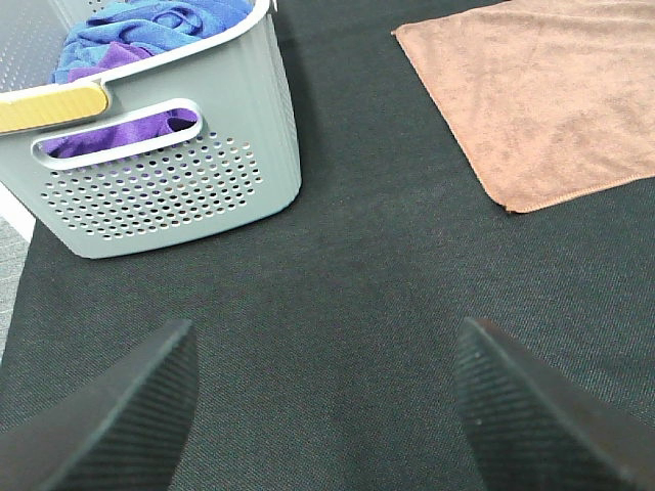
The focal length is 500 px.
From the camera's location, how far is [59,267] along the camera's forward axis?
1.544ft

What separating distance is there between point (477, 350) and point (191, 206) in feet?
1.148

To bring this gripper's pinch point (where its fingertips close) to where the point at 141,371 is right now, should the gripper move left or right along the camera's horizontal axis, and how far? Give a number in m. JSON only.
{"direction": "left", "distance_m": 0.033}

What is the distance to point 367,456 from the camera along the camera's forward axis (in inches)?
12.93

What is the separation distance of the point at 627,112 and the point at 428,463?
1.273ft

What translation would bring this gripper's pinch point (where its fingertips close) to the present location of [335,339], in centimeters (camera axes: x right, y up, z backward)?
(0.7, -5.7, -26.4)

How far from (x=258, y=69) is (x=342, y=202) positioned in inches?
6.32

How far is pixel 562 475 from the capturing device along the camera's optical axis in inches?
2.88

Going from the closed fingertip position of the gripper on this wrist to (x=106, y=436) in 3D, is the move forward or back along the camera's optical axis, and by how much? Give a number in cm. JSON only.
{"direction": "back", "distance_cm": 4.7}

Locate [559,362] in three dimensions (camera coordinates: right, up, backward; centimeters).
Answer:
(16.1, -9.6, -35.1)

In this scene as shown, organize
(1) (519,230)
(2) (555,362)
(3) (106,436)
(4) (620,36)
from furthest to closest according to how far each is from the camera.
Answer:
1. (4) (620,36)
2. (1) (519,230)
3. (2) (555,362)
4. (3) (106,436)

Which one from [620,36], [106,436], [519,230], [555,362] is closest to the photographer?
[106,436]

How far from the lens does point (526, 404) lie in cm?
8.5

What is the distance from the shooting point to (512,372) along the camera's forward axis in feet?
0.300

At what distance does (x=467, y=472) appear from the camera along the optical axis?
315 mm

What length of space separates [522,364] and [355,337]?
0.295m

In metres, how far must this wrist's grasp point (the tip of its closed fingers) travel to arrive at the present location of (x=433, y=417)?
0.249

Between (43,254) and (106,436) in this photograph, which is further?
(43,254)

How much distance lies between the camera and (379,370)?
0.364 meters

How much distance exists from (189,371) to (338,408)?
0.259 m

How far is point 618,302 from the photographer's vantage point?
14.66 inches

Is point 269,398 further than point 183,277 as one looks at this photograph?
No

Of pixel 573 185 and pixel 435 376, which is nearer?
pixel 435 376

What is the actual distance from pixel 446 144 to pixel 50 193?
1.156ft

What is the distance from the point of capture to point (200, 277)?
0.440 meters

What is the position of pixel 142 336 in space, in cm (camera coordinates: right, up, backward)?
(-14.8, -9.1, -41.1)

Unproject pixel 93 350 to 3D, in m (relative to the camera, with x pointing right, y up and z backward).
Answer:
(-0.186, -0.102, -0.408)
